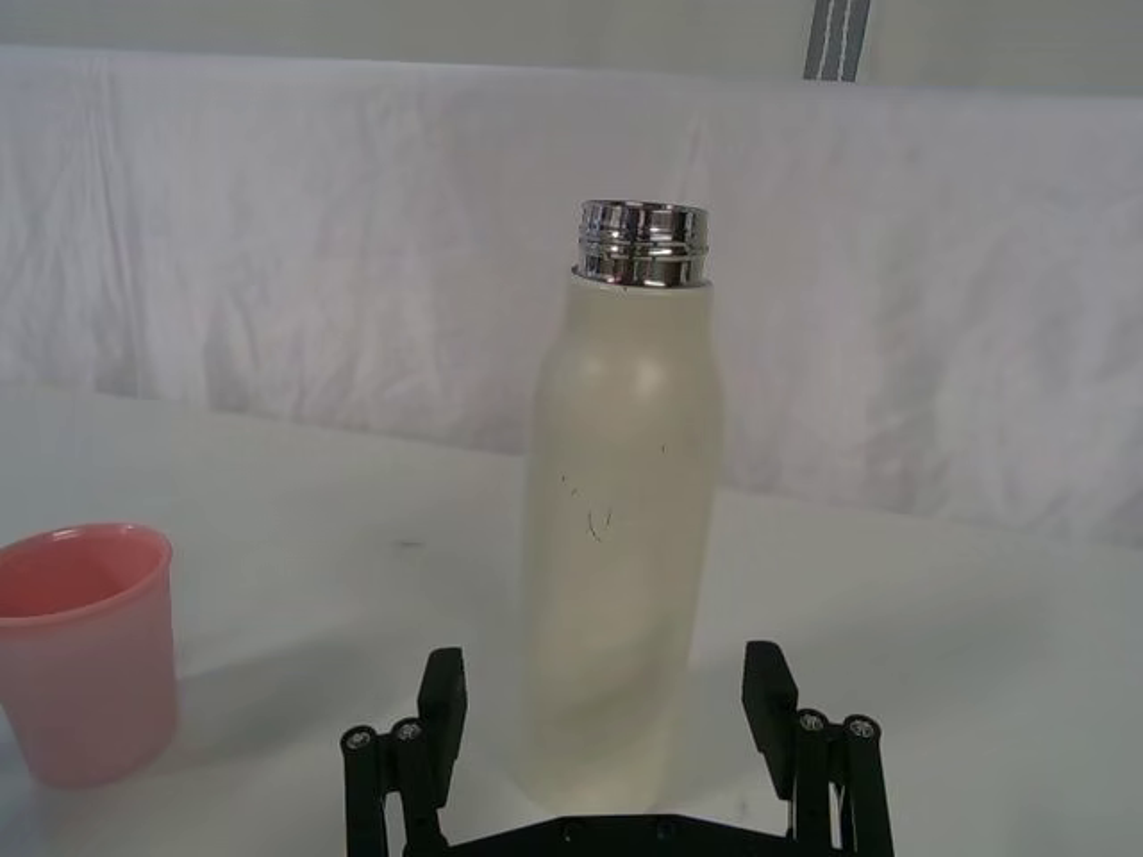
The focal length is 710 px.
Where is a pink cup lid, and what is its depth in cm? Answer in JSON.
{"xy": [79, 647], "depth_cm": 24.6}
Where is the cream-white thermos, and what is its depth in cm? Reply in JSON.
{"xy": [617, 534], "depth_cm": 21.8}
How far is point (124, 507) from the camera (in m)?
0.48
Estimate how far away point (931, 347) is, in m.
0.56
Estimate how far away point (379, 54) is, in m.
0.77
